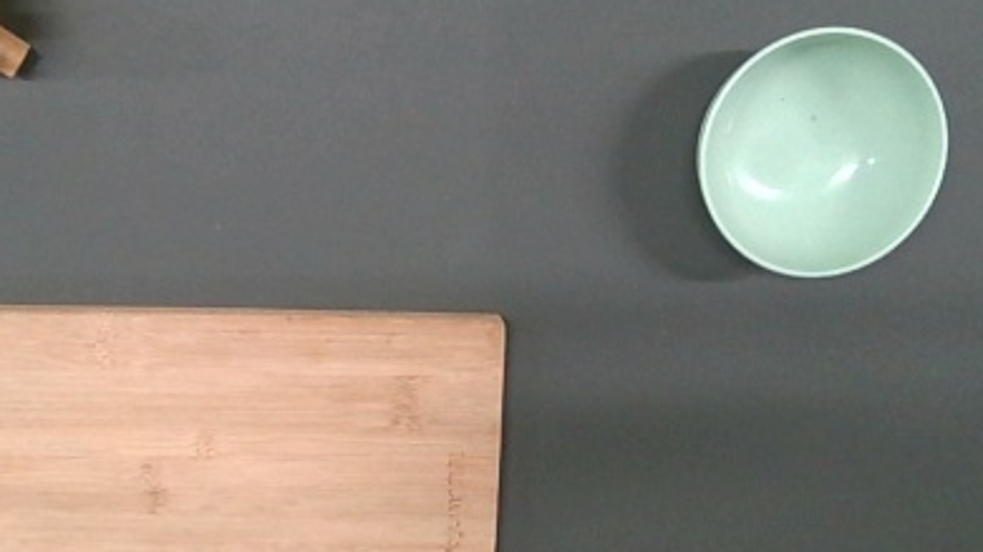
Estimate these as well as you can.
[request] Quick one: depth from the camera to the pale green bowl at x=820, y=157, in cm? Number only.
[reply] 56.6
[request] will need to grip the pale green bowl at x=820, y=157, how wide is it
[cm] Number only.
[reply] 13.1
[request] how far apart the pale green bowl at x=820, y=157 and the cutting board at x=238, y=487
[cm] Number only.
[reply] 40.0
